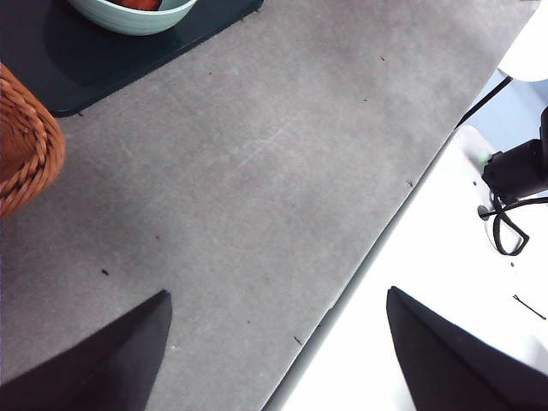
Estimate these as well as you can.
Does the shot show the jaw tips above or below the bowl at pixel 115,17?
In the shot, the jaw tips are below the bowl at pixel 115,17.

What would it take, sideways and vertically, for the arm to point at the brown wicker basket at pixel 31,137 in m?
Slide 0.144 meters left and 0.029 meters up.

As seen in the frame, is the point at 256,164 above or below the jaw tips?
The point at 256,164 appears above the jaw tips in the frame.

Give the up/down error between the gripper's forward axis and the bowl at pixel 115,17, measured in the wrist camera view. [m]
Target offset 0.101 meters up.

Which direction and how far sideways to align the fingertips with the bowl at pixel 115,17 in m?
Should be 0.125 meters left.

